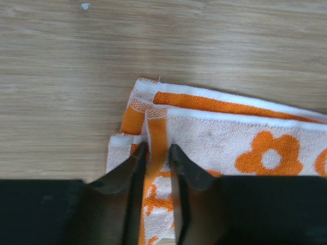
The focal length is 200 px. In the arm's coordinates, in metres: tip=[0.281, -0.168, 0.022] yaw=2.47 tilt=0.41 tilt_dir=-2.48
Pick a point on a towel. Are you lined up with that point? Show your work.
Towel: pixel (230, 138)
Spot straight below the gripper: (159, 147)
Offset right in the image ~ 0.055 m
Offset up in the image ~ 0.004 m
Image right, in the arm's axes = (cos(yaw), sin(yaw)) = (cos(2.47), sin(2.47)) = (-0.783, 0.622)
Image up, in the arm's axes = (-sin(yaw), cos(yaw)) = (-0.622, -0.783)
Move = offset right * image right + offset up * image up = 0.055 * (-0.783, 0.622) + 0.004 * (-0.622, -0.783) = (-0.046, 0.031) m
New position = tip + move = (0.281, -0.168) + (-0.046, 0.031) = (0.235, -0.137) m
Length of the move = sqrt((-0.046)**2 + 0.031**2) = 0.055 m
Lined up (within 0.02 m)? 0.055 >= 0.02, so no
